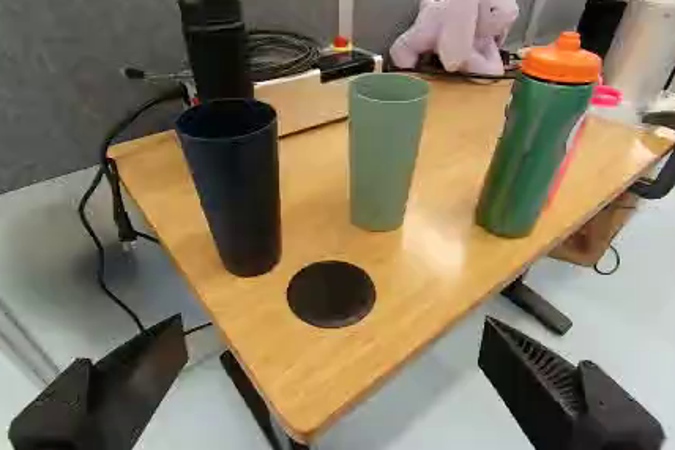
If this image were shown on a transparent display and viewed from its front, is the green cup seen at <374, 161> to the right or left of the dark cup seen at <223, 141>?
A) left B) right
B) right

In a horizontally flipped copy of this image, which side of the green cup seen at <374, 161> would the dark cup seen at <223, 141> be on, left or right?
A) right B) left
A) right

